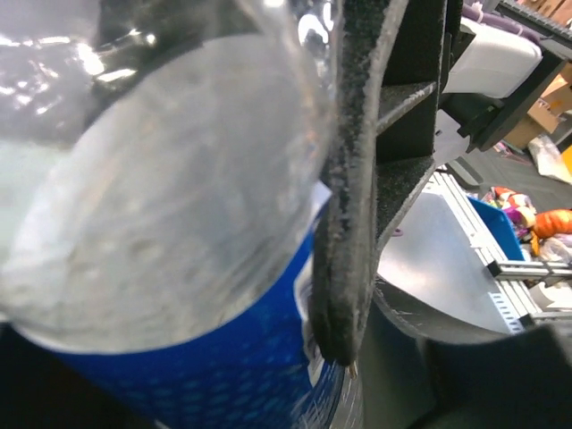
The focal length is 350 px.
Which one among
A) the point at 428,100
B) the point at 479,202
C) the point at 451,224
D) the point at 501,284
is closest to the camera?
the point at 428,100

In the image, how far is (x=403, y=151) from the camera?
108mm

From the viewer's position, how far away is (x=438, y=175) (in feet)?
3.12

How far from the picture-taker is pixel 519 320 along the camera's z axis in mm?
678

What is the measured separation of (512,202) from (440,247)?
195.2 centimetres

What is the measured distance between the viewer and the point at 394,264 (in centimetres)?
66.3

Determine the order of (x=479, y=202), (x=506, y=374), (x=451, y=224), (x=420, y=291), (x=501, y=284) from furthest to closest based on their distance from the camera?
1. (x=479, y=202)
2. (x=451, y=224)
3. (x=501, y=284)
4. (x=420, y=291)
5. (x=506, y=374)

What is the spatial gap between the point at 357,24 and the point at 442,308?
26.11 inches

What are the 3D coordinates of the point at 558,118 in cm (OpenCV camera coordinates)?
(271.3, -99.6, 348.5)

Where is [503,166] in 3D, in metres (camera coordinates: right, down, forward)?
(1.952, -0.460, 3.150)

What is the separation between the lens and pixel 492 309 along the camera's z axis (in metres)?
0.67

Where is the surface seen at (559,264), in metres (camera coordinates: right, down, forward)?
(0.642, 0.111, 0.822)

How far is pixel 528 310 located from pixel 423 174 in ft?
2.58

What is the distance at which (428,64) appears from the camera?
0.09 m

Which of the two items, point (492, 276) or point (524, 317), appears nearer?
point (524, 317)

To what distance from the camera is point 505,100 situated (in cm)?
37.9

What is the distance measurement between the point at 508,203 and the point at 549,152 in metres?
1.88

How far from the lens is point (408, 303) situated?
10.0 cm

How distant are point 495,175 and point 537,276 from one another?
8.313 ft

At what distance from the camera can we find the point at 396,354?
0.250 feet

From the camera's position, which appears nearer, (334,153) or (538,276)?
(334,153)

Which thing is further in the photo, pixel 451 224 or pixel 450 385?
pixel 451 224

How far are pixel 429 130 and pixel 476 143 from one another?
0.37 m
